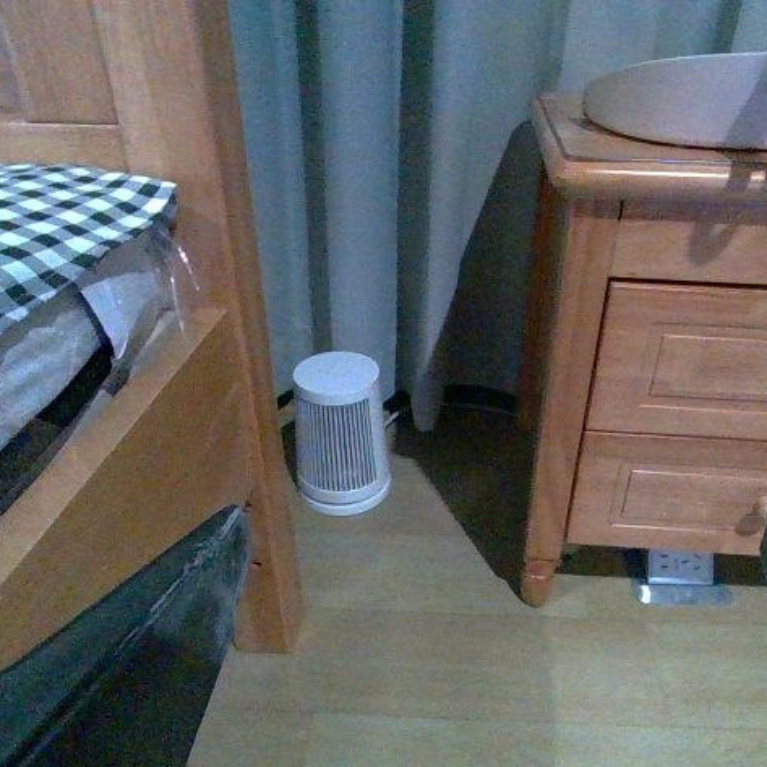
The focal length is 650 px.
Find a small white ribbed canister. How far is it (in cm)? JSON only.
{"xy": [338, 432], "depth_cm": 84.2}
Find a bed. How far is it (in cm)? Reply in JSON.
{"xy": [26, 244], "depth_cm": 31.3}
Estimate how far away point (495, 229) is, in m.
0.878
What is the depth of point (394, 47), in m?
0.739
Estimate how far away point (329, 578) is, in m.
0.798
